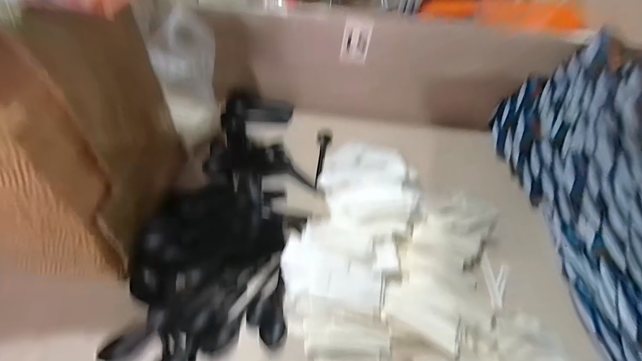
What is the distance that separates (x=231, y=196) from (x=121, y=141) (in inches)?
7.89

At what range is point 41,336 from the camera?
39.0 cm

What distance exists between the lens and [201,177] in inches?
21.21

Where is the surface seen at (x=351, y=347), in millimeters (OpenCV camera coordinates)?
(39, 215, 387)

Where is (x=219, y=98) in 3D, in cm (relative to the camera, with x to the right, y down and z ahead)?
(-22.8, -18.4, 67.5)

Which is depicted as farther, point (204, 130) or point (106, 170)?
point (204, 130)

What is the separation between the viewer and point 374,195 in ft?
1.617

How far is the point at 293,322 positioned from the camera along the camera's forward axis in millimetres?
401

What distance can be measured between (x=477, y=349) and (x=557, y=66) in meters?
0.493

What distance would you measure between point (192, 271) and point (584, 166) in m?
0.586

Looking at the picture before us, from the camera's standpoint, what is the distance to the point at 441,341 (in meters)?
0.371

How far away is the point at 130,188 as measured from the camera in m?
0.388

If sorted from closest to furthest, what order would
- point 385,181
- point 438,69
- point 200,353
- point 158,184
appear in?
point 200,353
point 158,184
point 385,181
point 438,69

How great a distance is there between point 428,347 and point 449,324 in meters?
0.038

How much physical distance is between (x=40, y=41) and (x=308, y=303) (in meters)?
0.394

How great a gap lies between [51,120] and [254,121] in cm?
38.7

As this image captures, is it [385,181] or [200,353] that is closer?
[200,353]

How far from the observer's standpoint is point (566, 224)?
45.9cm

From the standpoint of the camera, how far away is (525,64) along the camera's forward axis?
0.567m

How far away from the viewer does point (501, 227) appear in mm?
586

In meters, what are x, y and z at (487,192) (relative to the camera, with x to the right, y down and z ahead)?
(0.335, 0.024, 0.608)

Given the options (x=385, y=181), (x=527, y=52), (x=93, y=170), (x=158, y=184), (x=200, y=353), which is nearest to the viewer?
(x=93, y=170)

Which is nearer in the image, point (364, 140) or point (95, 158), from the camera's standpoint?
point (95, 158)
